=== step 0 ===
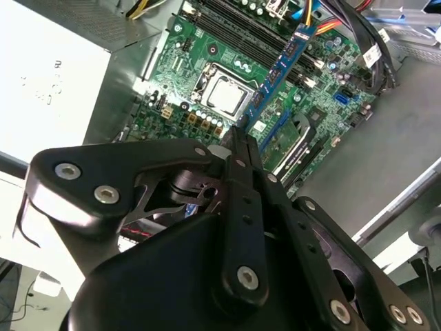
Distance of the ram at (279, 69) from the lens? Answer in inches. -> 6.7 inches.
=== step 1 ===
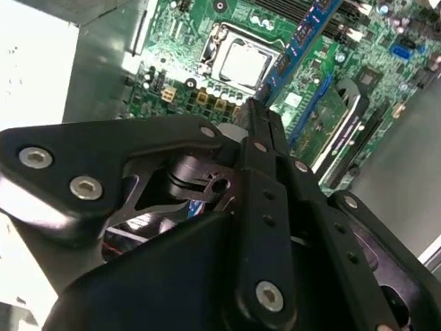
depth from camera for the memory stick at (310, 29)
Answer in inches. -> 6.6 inches.
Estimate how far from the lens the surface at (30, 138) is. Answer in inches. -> 3.1 inches.
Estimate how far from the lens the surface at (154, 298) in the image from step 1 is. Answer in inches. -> 2.4 inches.
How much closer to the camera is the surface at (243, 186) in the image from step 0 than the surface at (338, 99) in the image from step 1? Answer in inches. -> 7.0 inches.
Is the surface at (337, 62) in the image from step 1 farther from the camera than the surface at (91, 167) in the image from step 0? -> Yes.
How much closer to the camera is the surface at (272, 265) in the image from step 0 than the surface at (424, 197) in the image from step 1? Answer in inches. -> 7.5 inches.
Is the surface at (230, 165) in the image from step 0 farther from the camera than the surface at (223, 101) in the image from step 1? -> No.
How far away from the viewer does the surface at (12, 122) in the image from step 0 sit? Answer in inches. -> 7.9 inches.
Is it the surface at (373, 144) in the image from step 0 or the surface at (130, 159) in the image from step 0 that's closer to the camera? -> The surface at (130, 159) in the image from step 0.
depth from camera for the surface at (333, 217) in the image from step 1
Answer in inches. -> 3.9 inches.
